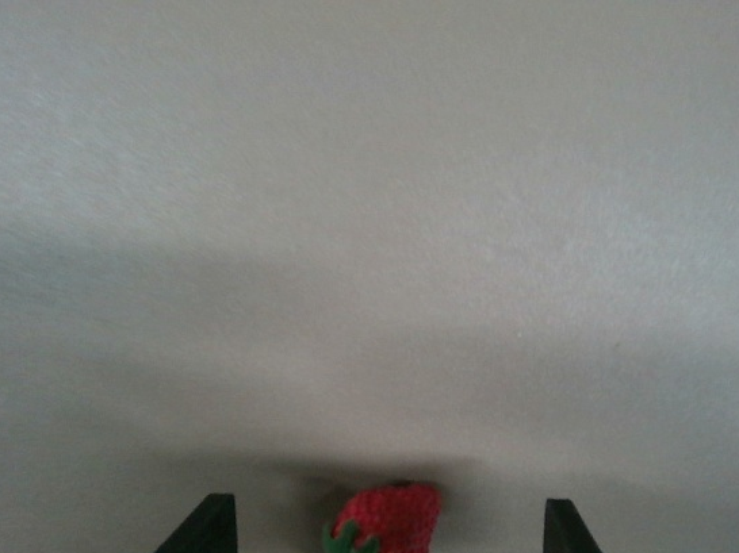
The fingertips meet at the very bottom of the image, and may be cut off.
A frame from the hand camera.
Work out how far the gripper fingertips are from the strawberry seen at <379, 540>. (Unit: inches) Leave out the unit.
0.5
